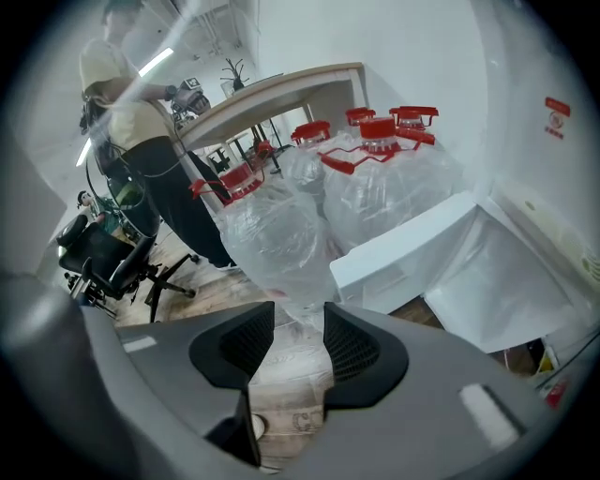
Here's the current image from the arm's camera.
**Question:** How much greater is the camera distance to the point at (233,297) than to the point at (312,249)? [m]
**Answer:** About 0.375 m.

**Question:** How far does the point at (389,172) lie from the point of view of this shot? [m]
**Answer:** About 0.191 m.

**Question:** Estimate depth: the point at (382,180). [m]
**Answer:** About 0.197 m.

